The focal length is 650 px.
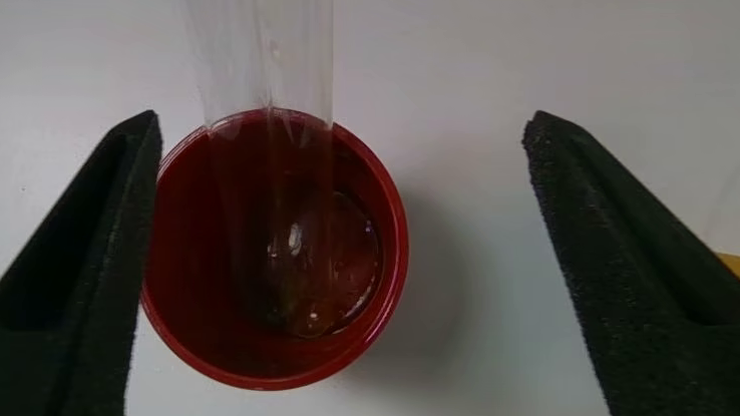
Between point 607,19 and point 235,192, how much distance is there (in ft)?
0.579

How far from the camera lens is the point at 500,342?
27.2cm

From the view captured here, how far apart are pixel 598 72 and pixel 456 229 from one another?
90mm

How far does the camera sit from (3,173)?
0.287m

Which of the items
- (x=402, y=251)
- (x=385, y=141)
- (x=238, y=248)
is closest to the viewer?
(x=402, y=251)

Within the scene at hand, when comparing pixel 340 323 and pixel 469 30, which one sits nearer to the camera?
pixel 340 323

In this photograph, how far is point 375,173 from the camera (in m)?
0.185

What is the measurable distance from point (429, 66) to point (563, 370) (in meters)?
0.135

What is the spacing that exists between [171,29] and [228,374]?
17.8 cm

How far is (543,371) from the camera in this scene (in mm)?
270

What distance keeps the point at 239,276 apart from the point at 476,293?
0.318ft

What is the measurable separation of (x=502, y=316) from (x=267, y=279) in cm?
9.6

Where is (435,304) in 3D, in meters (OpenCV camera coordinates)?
(0.026, 0.039, 0.274)

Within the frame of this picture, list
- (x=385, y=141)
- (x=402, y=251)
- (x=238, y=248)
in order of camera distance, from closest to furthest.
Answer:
1. (x=402, y=251)
2. (x=238, y=248)
3. (x=385, y=141)

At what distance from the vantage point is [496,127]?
0.281 meters

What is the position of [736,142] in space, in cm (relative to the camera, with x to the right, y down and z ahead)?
(14.6, -2.7, 27.7)

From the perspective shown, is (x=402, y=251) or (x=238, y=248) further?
(x=238, y=248)

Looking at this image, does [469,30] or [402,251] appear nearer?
[402,251]

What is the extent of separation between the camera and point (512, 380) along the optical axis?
27.0 centimetres

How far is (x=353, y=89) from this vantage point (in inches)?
11.19

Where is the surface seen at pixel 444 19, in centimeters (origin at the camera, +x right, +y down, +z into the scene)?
(3.3, -8.4, 28.7)

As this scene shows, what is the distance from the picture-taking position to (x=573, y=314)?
10.72 inches

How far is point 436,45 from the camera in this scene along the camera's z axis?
0.286 m
